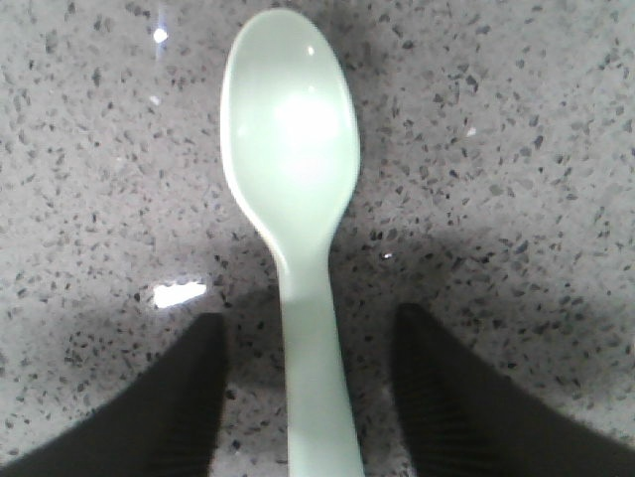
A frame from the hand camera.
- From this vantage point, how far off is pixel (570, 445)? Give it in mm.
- Approx. 66 millimeters.
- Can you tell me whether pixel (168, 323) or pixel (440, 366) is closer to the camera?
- Pixel (440, 366).
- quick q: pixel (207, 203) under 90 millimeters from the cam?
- Nope.
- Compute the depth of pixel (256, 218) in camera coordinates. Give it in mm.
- Approx. 116 millimeters.
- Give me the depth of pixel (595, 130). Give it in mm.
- Approx. 121 millimeters.
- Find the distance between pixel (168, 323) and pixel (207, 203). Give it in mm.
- Approx. 33 millimeters.
